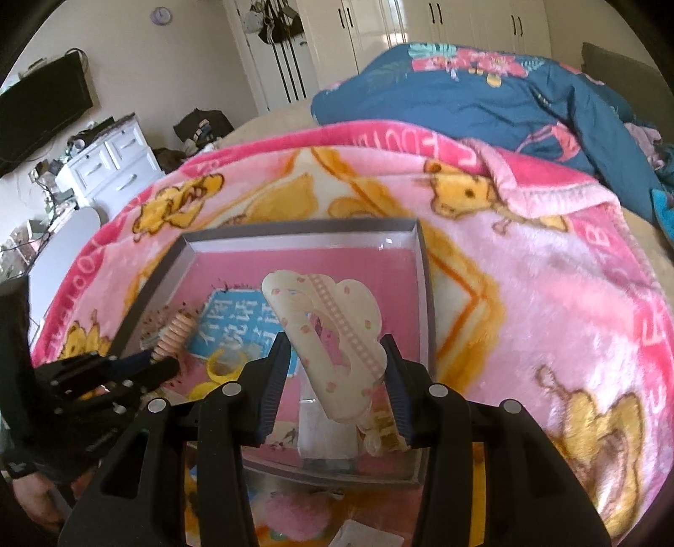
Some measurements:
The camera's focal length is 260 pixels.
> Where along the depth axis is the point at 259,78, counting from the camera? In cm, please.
240.2
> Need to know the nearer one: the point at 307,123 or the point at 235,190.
point at 235,190
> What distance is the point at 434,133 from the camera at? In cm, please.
33.4
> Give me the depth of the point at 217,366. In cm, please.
19.4
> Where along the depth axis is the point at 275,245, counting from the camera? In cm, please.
29.5
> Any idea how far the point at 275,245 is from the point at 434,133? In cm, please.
29.2
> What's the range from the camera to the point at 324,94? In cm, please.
62.3
